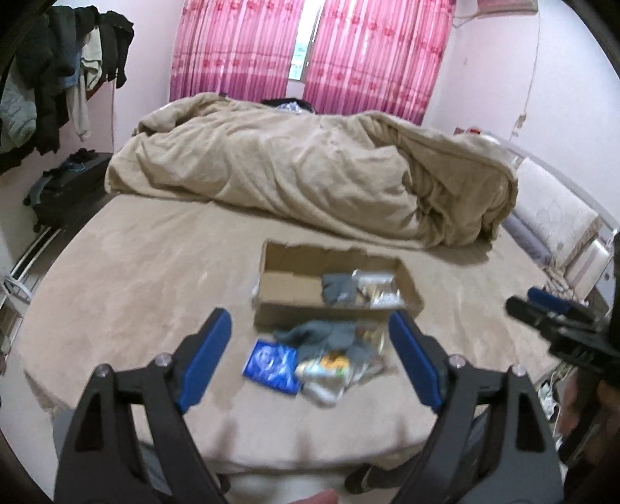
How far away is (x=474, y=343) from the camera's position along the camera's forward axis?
374 millimetres

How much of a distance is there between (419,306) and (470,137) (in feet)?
1.342

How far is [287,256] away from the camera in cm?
39.5

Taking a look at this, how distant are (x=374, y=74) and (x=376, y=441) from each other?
298.9 centimetres

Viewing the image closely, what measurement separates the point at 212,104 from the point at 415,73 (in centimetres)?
267.2

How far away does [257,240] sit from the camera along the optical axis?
0.482m

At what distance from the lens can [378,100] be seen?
229.1cm

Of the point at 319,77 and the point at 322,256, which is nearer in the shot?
the point at 322,256

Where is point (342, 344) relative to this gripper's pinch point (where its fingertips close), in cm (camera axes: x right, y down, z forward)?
(4.0, 7.4, 12.8)

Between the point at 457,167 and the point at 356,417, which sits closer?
the point at 356,417

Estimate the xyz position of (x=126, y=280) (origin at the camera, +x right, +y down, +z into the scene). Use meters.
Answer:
(-0.308, 0.050, 0.315)

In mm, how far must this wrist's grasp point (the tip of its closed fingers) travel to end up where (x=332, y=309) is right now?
180

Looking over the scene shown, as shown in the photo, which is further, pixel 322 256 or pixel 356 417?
pixel 322 256

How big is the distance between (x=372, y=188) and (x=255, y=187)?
263 millimetres

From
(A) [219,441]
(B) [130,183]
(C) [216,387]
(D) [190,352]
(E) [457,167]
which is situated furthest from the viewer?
(B) [130,183]

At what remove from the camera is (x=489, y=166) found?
408mm

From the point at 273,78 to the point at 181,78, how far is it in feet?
3.550

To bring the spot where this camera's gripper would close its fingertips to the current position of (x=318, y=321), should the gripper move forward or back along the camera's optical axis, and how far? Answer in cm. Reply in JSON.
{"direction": "forward", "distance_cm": 18.5}

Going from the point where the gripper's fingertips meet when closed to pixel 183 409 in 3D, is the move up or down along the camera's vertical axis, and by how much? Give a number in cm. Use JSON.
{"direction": "down", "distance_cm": 1.8}

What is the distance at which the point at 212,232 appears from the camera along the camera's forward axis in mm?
467

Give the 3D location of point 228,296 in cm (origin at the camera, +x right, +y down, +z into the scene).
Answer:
(-12.5, 7.2, 35.4)

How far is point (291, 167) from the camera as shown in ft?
1.685

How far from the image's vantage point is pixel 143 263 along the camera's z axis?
1.165 feet

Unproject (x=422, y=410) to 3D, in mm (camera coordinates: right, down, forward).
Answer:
(173, 239, 267)

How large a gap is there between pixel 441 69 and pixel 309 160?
3.050 metres

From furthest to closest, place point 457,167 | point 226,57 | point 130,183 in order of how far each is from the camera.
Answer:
point 226,57 > point 130,183 > point 457,167

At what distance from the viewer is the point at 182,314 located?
30.6 cm
